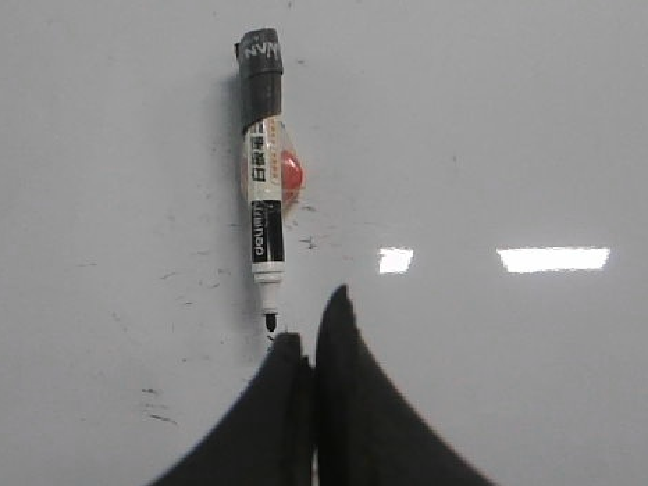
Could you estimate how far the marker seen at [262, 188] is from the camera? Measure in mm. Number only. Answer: 307
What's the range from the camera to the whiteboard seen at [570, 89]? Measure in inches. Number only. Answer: 13
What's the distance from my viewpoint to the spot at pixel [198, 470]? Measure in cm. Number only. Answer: 8
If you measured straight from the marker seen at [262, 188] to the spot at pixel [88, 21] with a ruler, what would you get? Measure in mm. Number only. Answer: 132
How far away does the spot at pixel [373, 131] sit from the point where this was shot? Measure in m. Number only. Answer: 0.34
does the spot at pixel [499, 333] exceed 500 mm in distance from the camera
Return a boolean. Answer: False
